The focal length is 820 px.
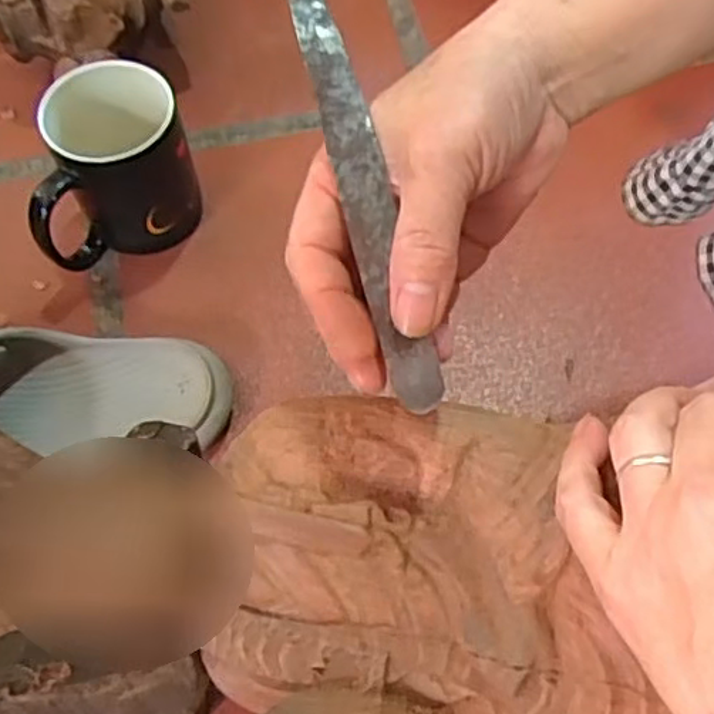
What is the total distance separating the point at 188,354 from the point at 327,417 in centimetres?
21.6

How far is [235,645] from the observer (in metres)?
0.313

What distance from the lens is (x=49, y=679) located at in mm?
325

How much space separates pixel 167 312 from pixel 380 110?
11.76 inches

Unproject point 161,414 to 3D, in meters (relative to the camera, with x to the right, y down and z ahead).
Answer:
(-0.116, 0.035, 0.496)

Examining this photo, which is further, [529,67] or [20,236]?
[20,236]

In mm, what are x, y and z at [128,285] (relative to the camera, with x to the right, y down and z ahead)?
(-153, -48, 566)

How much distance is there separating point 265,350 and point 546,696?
0.310m

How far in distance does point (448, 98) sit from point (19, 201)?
1.357 ft

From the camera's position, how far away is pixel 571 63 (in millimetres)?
290

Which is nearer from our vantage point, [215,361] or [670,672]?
[670,672]

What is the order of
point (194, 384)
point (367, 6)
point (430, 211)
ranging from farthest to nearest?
1. point (367, 6)
2. point (194, 384)
3. point (430, 211)

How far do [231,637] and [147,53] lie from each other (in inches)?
18.79

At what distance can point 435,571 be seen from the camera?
12.13 inches

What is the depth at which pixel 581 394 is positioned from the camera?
0.520 metres

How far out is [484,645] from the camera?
290 millimetres

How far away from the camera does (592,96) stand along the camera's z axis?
30.4cm

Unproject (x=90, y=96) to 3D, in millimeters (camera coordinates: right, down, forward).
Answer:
(-165, -162, 530)

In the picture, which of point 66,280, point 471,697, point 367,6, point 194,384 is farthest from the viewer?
point 367,6

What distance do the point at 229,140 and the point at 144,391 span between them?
21.7cm

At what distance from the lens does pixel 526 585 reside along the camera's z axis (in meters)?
0.285

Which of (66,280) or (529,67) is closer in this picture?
(529,67)

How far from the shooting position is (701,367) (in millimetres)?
524
